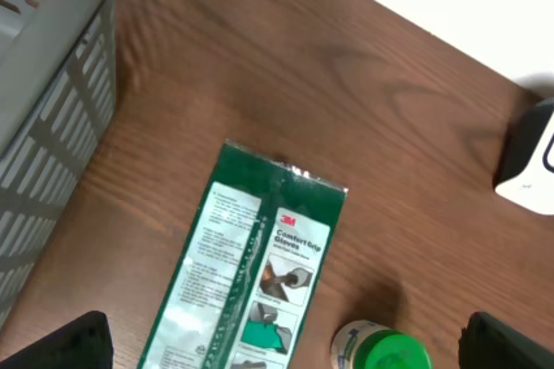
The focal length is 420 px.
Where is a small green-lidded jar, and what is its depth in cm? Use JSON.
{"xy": [381, 364], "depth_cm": 35.8}
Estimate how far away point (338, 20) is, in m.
0.50
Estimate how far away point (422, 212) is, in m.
0.48
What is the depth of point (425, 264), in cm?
47.4
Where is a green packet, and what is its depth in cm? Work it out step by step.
Position in the image: (225, 333)
Edge pixels: (172, 278), (302, 327)
Span in pixels = √((302 - 172)² + (327 - 278)²) = 139 px
Physical span ≈ 13.5 cm
Distance from the camera = focal length × physical span / span in pixels = 420 × 13.5 / 139 = 40.8 cm
